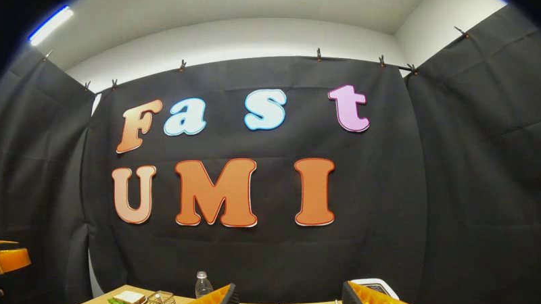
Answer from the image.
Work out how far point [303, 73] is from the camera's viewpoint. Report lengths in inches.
44.2 inches
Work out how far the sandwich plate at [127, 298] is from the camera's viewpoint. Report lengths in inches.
20.2 inches
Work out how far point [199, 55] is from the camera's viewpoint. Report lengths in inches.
53.2 inches
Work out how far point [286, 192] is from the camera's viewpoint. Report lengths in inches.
35.1 inches
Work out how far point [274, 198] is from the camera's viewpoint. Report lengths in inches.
34.9 inches
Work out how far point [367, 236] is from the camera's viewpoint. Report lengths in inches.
31.7 inches
